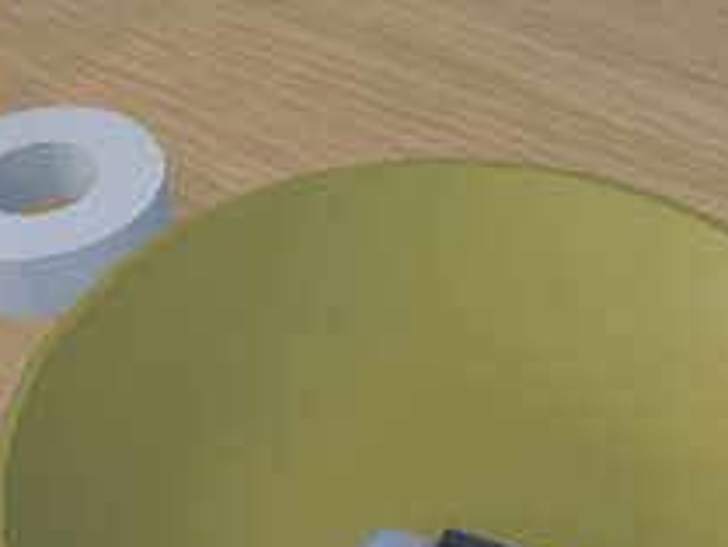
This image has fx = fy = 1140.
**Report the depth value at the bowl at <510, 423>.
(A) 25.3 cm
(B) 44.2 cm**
A

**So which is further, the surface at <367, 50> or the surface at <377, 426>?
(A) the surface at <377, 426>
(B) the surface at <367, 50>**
B

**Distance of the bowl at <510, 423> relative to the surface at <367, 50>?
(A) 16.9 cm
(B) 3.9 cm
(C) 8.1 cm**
A

